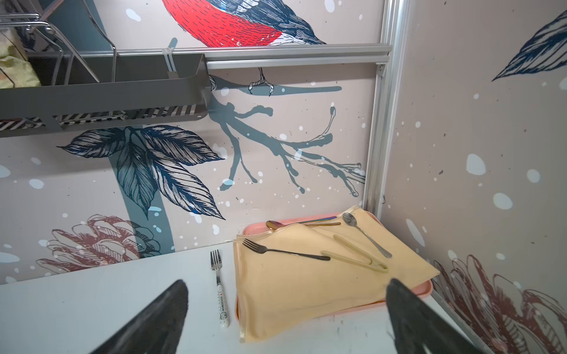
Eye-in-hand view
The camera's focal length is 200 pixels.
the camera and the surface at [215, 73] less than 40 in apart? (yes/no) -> Yes.
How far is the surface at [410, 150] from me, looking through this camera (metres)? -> 0.46 m.
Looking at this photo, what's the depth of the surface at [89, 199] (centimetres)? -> 47 cm.
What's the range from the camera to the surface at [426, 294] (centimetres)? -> 37 cm.
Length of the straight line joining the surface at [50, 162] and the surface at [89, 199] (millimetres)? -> 99 mm.
